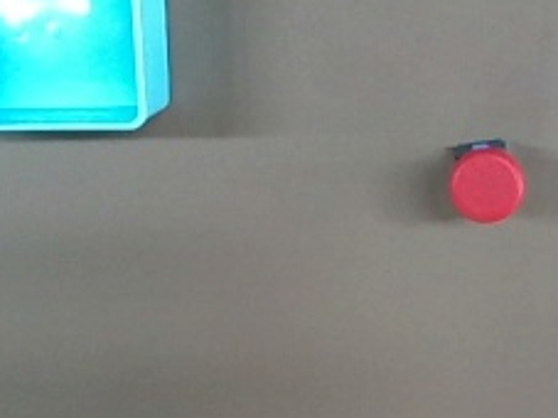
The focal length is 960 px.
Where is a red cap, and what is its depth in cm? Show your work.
Location: (487, 178)
Edges: (487, 148), (487, 222)
Size in pixels = 222 − 148 = 74 px
Real size ≈ 3.8 cm
Depth = focal length × real size ÷ size in pixels = 960 × 3.8 ÷ 74 = 49.3 cm
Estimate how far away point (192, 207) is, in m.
0.572
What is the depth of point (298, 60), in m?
0.555
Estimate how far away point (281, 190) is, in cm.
56.9
